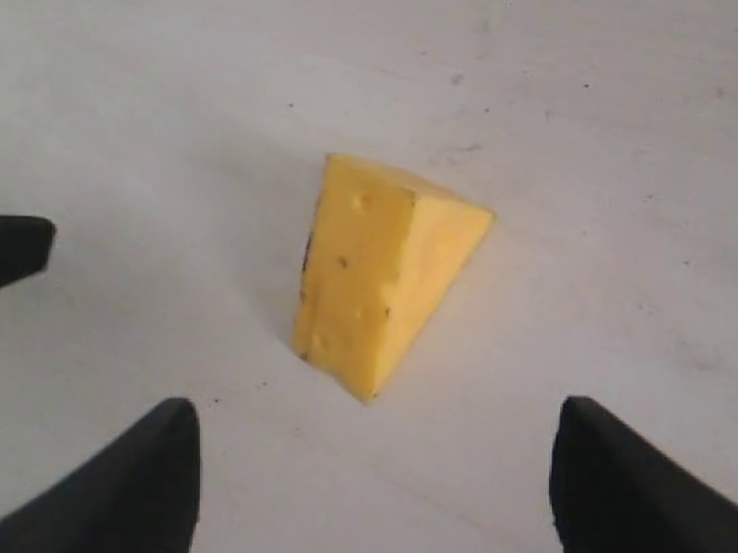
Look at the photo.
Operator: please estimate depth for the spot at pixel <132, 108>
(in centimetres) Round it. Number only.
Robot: 31
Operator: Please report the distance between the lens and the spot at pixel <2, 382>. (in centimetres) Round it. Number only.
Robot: 28
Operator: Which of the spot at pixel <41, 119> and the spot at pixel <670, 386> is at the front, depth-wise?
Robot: spot at pixel <670, 386>
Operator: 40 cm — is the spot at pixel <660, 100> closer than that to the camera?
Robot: yes
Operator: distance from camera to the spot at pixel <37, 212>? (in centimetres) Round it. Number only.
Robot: 31
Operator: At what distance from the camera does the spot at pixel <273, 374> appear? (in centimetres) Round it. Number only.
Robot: 23
